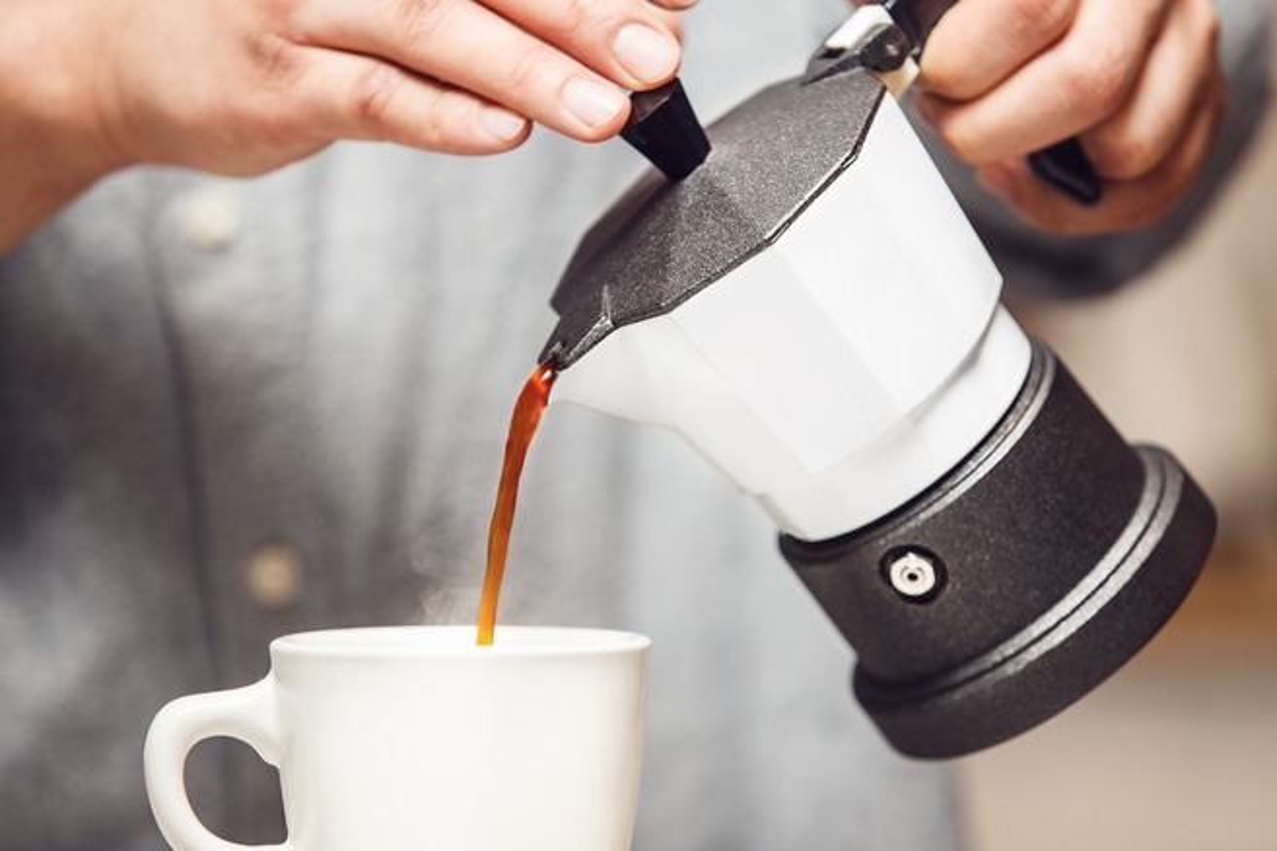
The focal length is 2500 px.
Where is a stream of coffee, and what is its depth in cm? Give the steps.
Location: (510, 490)
Opposite edges: (479, 644), (543, 362)
Apparent size = sqrt((543 - 479)^2 + (644 - 362)^2) = 289 px
Real size ≈ 6.5 cm
Distance from the camera = focal length * real size / apparent size = 2500 * 6.5 / 289 = 56.2 cm
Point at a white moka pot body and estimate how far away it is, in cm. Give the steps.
Location: (830, 350)
Opposite edges: (683, 436), (990, 261)
Apparent size = sqrt((990 - 683)^2 + (436 - 261)^2) = 353 px
Real size ≈ 7.9 cm
Distance from the camera = focal length * real size / apparent size = 2500 * 7.9 / 353 = 55.9 cm
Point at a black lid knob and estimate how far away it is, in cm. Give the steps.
Location: (667, 131)
Opposite edges: (646, 92), (690, 171)
Apparent size = sqrt((690 - 646)^2 + (171 - 92)^2) = 90 px
Real size ≈ 2.0 cm
Distance from the camera = focal length * real size / apparent size = 2500 * 2.0 / 90 = 55.6 cm
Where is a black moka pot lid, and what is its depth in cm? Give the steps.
Location: (712, 208)
Opposite edges: (545, 348), (875, 80)
Apparent size = sqrt((875 - 545)^2 + (348 - 80)^2) = 425 px
Real size ≈ 9.3 cm
Distance from the camera = focal length * real size / apparent size = 2500 * 9.3 / 425 = 54.7 cm
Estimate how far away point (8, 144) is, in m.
0.70
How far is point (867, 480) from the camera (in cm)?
57.1
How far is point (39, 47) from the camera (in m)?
0.67
